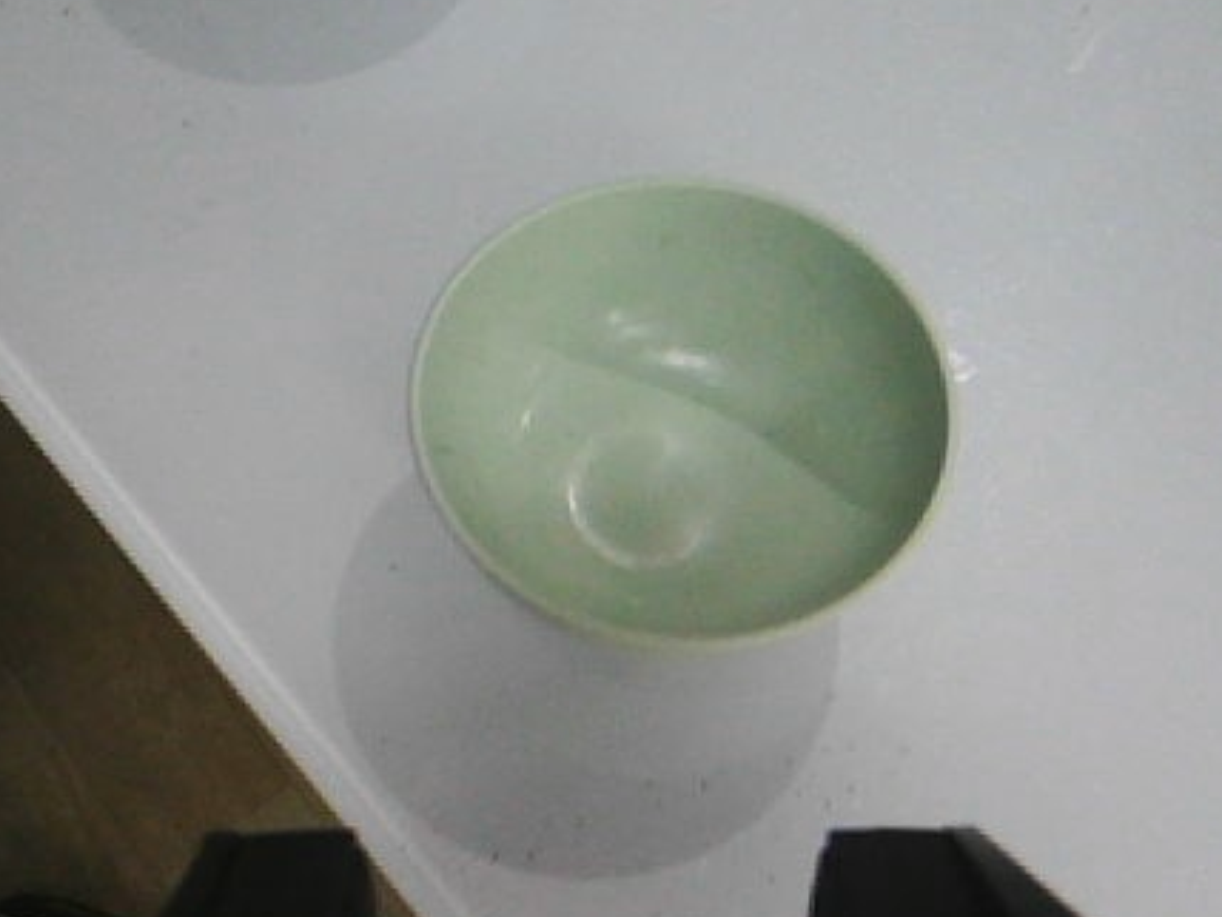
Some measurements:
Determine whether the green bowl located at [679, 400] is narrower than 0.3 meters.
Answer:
yes
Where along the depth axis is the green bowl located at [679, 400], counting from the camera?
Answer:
394 millimeters
